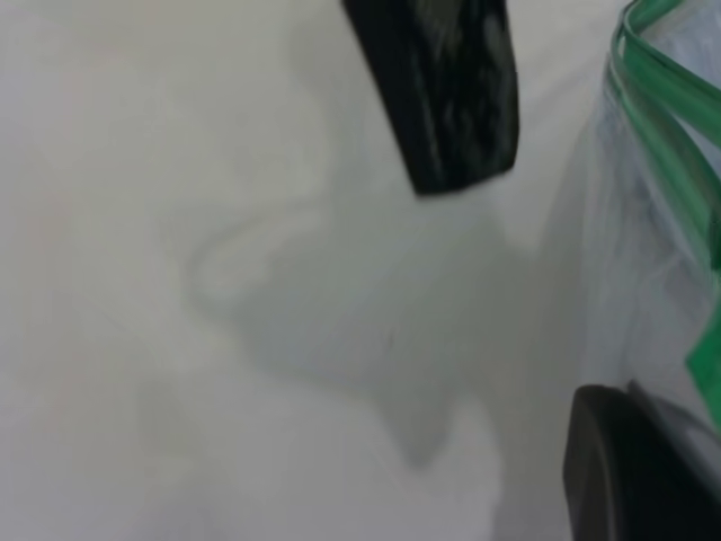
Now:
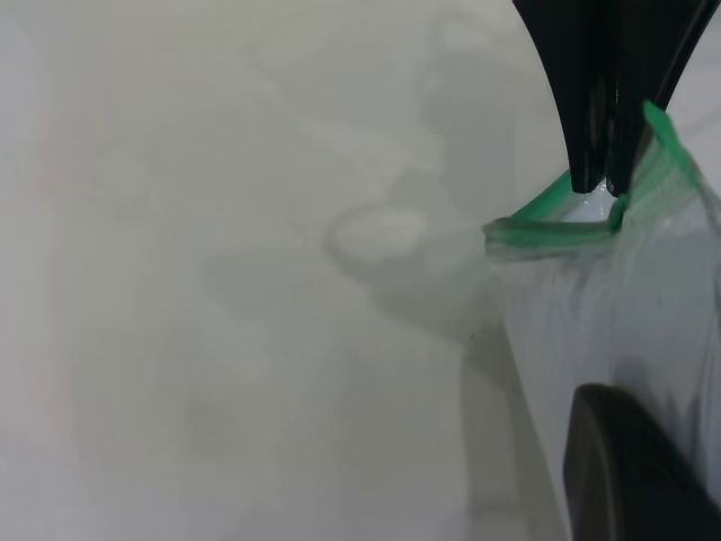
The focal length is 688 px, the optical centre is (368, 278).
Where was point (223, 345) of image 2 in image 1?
[115, 399]
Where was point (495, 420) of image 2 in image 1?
[436, 433]
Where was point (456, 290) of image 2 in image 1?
[373, 285]
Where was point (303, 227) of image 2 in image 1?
[188, 239]
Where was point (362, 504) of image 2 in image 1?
out of view
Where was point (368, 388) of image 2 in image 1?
[290, 420]
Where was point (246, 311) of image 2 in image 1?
[136, 353]
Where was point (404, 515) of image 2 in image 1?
out of view
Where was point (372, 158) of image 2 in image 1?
[255, 143]
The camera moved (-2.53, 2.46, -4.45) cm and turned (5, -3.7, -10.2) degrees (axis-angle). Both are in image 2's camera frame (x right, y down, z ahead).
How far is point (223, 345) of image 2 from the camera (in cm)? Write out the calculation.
Match in image 1: (115, 399)
Lens distortion: small
Without the rotation = (115, 399) rotated by (-5, 3.7, 10.2) degrees = (138, 415)
Disparity in x = 138 - 223 = -85 px
Pixels from centre = 138 - 368 = -230 px
Depth = (focal length · move right - pixels from centre · move ahead) / disparity = (688 · (-2.53) - (-230) · (-4.45)) / (-85) = (-1740.64 - 1023.5) / (-85) = -2764.14 / (-85) = 32.5 cm
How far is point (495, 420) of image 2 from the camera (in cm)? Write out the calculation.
Match in image 1: (436, 433)
Lens distortion: small
Without the rotation = (436, 433) rotated by (-5, 3.7, 10.2) degrees = (448, 513)
Disparity in y = 513 - 420 = 93 px
Pixels from centre = 513 - 278 = 235 px
Depth = (focal length · move down - pixels from centre · move ahead) / disparity = (688 · 2.46 - 235 · (-4.45)) / 93 = (1692.48 - (-1045.75)) / 93 = 2738.23 / 93 = 29.4 cm
